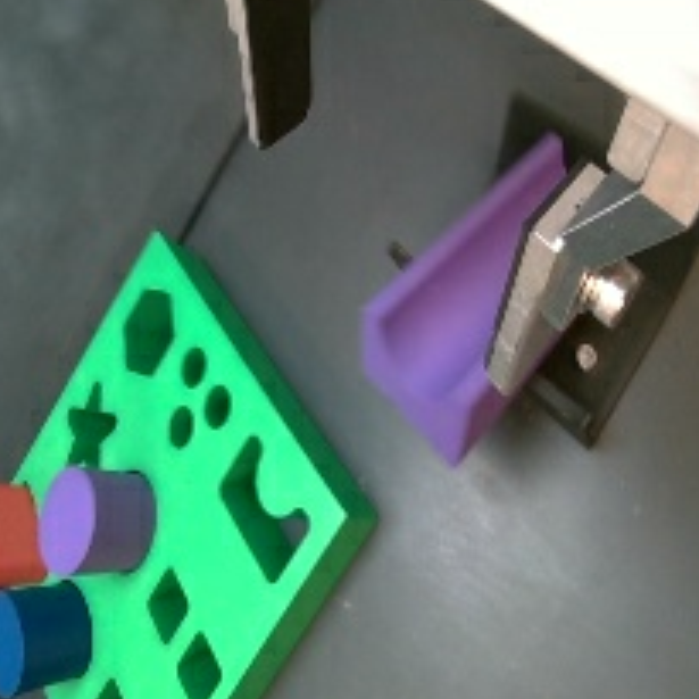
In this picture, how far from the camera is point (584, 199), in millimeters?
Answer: ~109 mm.
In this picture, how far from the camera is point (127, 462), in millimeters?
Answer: ~380 mm.
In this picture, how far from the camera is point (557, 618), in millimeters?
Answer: ~294 mm.
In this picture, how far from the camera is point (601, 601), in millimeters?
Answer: ~286 mm.
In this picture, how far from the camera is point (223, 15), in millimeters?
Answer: ~423 mm.
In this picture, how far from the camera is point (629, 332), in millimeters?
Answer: ~295 mm.
